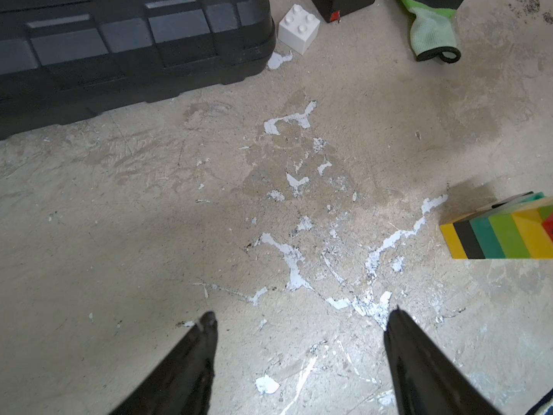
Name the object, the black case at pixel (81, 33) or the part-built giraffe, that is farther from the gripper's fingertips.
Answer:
the black case
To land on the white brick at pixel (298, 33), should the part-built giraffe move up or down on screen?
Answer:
up
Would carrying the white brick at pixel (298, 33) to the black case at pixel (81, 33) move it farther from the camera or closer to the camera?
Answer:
closer
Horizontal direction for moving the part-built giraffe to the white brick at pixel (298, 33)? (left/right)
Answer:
left
